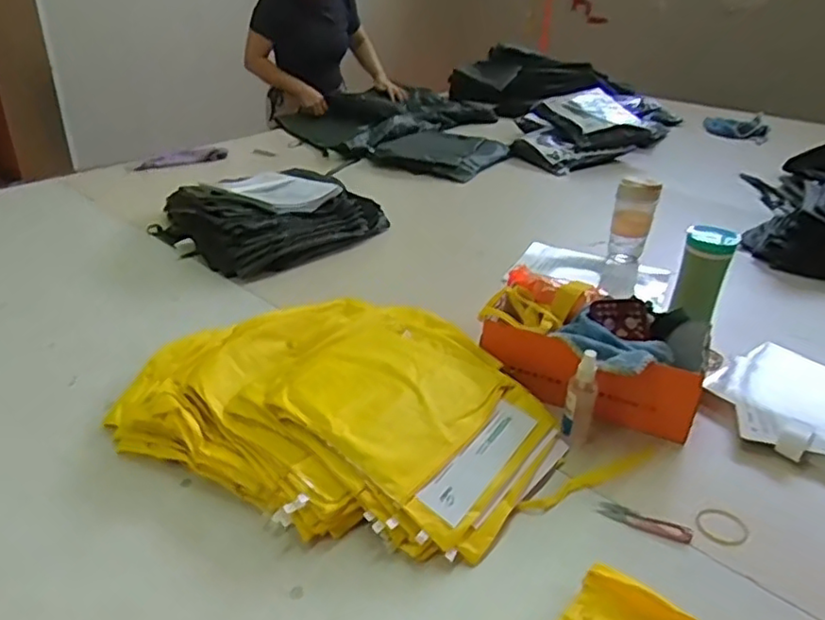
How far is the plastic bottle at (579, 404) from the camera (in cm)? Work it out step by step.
Edge pixels: (589, 349), (572, 447)
Actual size: about 13.0 cm
Size in pixels = sqrt((589 - 572)^2 + (447 - 349)^2) = 99 px
Focal length: about 630 px
Depth = focal length * actual size / size in pixels = 630 * 13.0 / 99 = 82.7 cm
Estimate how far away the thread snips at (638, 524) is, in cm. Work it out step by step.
Edge pixels: (597, 506), (692, 538)
Actual size: about 11.7 cm
Size in pixels = sqrt((692 - 597)^2 + (538 - 506)^2) = 100 px
Depth = focal length * actual size / size in pixels = 630 * 11.7 / 100 = 73.7 cm
